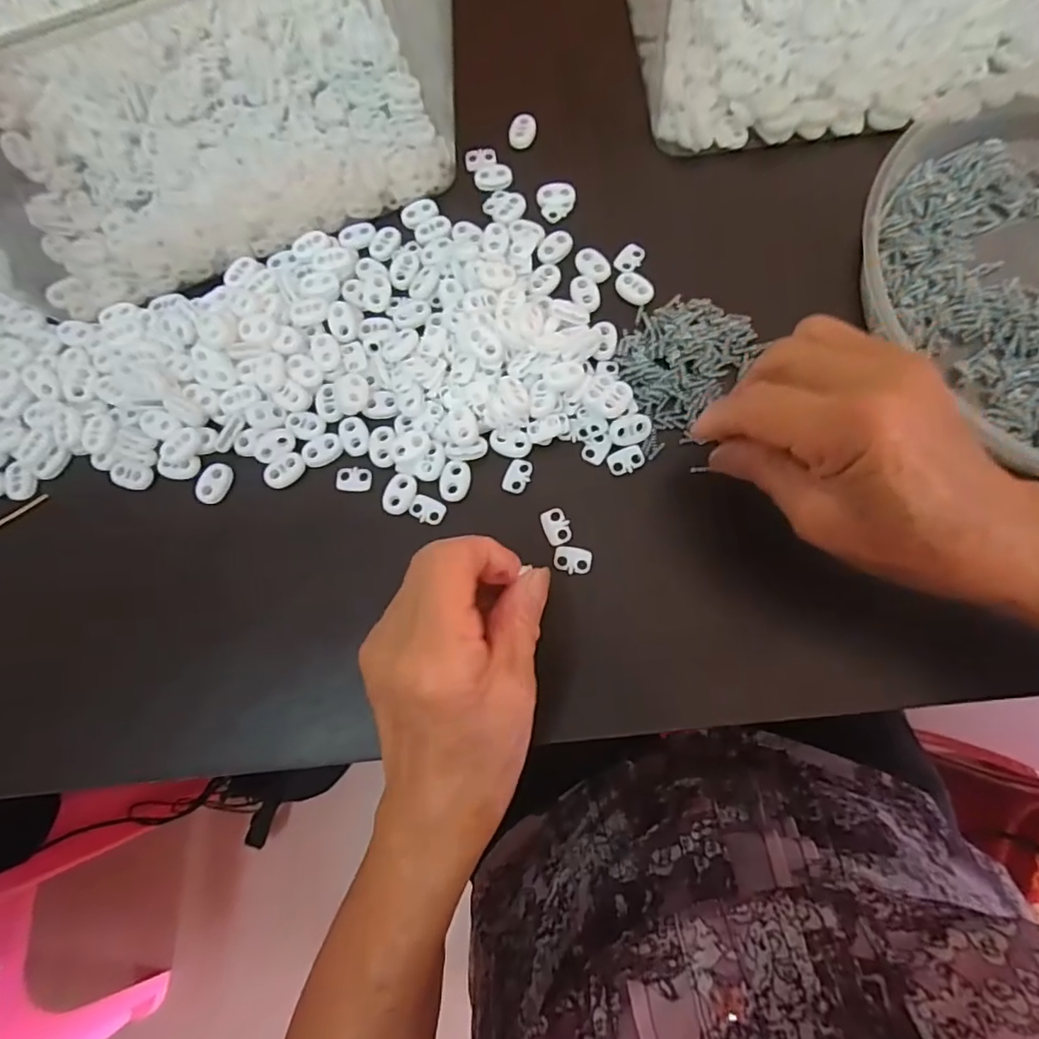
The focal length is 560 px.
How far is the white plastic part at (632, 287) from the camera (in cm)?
31.9
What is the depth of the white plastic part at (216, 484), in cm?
30.3
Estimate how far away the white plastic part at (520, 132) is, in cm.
35.1
